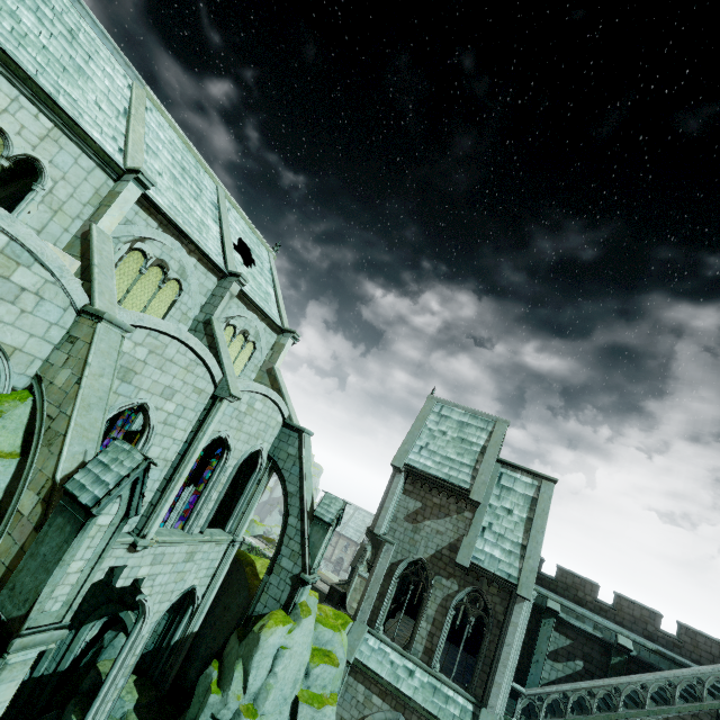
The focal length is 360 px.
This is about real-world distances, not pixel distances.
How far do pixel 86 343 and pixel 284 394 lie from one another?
1198 centimetres

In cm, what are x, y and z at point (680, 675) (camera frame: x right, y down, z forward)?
(1386, 1367, 1559)

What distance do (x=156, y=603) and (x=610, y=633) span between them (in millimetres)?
22091

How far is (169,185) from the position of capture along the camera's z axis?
1602cm

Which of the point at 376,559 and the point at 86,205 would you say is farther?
the point at 376,559

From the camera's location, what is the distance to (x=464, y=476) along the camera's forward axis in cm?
2097

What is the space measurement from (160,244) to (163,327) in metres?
4.83

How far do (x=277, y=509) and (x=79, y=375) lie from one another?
78.3 metres

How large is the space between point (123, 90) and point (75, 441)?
50.4ft

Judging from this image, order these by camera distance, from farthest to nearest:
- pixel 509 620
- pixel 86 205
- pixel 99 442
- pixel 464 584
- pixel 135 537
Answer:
pixel 464 584, pixel 509 620, pixel 135 537, pixel 86 205, pixel 99 442

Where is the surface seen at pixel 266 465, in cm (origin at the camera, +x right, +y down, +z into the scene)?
(-504, 565, 1933)

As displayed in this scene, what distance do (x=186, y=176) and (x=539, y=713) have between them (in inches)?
1203

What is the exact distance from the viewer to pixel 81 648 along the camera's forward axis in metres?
18.4

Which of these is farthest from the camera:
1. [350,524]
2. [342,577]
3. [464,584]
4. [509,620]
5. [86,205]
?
[350,524]

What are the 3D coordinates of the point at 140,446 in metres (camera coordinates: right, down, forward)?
(-7.81, 3.06, 12.78)

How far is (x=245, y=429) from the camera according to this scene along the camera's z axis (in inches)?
685

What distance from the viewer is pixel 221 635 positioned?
56.0ft

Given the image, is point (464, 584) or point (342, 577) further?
point (342, 577)

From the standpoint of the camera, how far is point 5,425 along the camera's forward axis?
27.7 ft

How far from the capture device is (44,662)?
1858 centimetres

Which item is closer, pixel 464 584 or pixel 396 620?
pixel 464 584

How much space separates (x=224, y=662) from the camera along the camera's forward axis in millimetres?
14859

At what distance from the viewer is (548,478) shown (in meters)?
21.5
